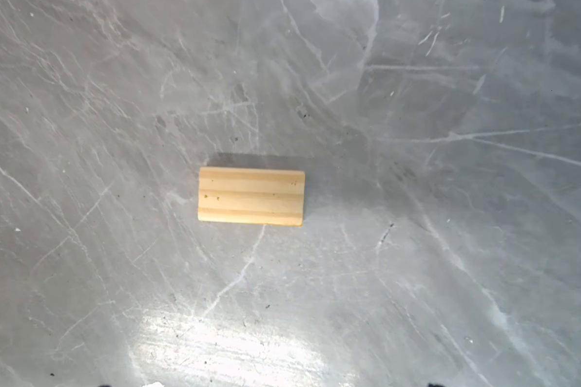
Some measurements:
Query: Where in the image do you see a grooved flat slab, and how far from the camera (in centimetres)?
Result: (251, 195), 18.4 centimeters
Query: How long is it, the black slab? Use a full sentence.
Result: This image doesn't seem to have a black slab in it.
